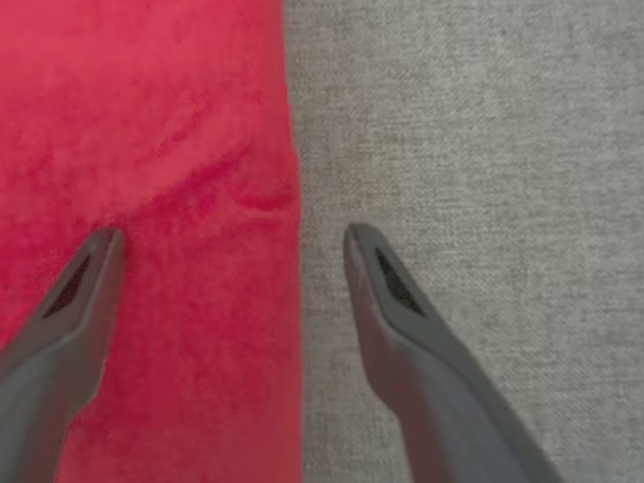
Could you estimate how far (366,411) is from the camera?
0.120 meters

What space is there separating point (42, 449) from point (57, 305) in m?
0.025

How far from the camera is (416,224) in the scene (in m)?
0.120

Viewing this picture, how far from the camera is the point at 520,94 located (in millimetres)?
122

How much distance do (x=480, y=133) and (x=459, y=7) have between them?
2.9 cm

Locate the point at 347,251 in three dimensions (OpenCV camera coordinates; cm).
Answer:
(0.5, 0.2, 10.4)

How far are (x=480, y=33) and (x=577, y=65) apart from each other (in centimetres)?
2.1

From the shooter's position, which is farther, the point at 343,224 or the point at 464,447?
the point at 343,224

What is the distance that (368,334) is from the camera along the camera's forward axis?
3.64 inches

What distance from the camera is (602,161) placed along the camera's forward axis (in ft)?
0.398

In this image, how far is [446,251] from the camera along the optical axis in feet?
0.395

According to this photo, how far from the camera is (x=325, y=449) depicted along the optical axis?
0.119 meters

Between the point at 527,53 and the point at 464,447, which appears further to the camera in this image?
the point at 527,53

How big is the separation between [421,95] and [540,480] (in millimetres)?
82

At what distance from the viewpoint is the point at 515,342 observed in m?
0.120

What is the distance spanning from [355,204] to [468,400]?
5.5cm

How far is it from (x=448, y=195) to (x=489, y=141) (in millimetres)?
14

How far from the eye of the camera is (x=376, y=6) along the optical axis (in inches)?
4.85

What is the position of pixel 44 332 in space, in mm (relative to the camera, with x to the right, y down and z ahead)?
(-42, 14, 79)

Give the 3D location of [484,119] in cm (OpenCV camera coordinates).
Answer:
(3.4, -2.6, 12.2)
